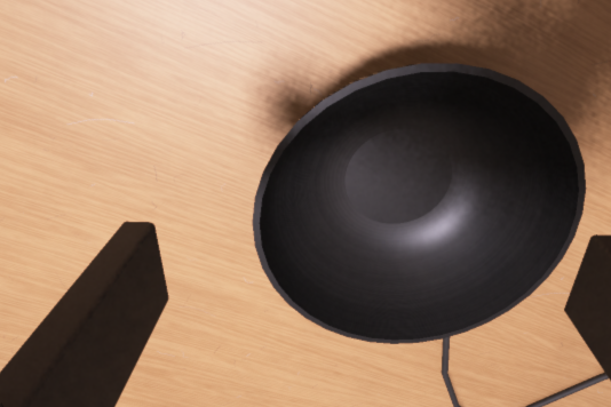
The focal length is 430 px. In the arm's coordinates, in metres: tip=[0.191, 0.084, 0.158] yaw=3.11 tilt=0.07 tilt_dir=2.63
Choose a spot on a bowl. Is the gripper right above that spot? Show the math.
Bowl: at (419, 202)
Going straight down, the gripper lands at: (339, 115)
Error right in the image ≈ 0.047 m
Error up in the image ≈ -0.055 m
Image right, in the arm's axes = (cos(yaw), sin(yaw)) = (cos(3.11), sin(3.11)) = (-1.000, 0.032)
Image up, in the arm's axes = (-sin(yaw), cos(yaw)) = (-0.032, -1.000)
Move = error right × image right + error up × image up = 0.047 × (-1.000, 0.032) + (-0.055) × (-0.032, -1.000) = (-0.045, 0.057) m
Target = tip + move = (0.191, 0.084) + (-0.045, 0.057) = (0.146, 0.141) m
Length of the move = √((-0.045)² + 0.057²) = 0.073 m
Lined up (within 0.02 m)? 0.073 ≥ 0.02, so no
